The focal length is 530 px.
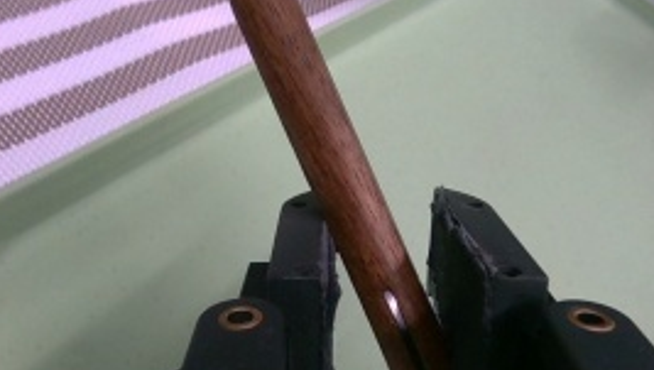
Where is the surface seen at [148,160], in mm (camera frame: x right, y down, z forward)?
(-53, -7, 157)

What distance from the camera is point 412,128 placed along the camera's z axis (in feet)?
0.67

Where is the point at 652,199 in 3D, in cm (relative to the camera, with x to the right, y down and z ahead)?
(14.0, 0.6, 22.6)

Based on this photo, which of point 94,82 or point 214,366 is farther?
point 94,82

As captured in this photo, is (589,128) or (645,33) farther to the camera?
(645,33)

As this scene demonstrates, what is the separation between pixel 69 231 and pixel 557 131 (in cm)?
19.5

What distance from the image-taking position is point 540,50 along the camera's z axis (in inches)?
10.49

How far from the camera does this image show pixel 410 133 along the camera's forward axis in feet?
0.66

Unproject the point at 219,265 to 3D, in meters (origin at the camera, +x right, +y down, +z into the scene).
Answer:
(-0.030, 0.022, 0.146)

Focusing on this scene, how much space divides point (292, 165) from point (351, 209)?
0.09 metres

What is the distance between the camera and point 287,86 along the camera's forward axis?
8.8cm

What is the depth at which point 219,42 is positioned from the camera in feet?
0.66

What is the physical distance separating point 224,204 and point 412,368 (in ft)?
0.29

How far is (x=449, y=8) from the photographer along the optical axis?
0.856 ft

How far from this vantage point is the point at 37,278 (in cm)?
12.9

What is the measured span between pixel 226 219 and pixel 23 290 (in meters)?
0.05

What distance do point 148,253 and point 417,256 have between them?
0.08 metres

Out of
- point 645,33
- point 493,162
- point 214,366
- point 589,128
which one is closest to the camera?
point 214,366

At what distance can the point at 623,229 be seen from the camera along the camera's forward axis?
209 mm

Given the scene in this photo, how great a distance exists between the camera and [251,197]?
6.39 inches

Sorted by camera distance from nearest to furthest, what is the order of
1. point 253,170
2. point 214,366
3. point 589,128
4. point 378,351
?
1. point 214,366
2. point 378,351
3. point 253,170
4. point 589,128

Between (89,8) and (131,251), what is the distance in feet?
0.33

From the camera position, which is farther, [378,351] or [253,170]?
[253,170]
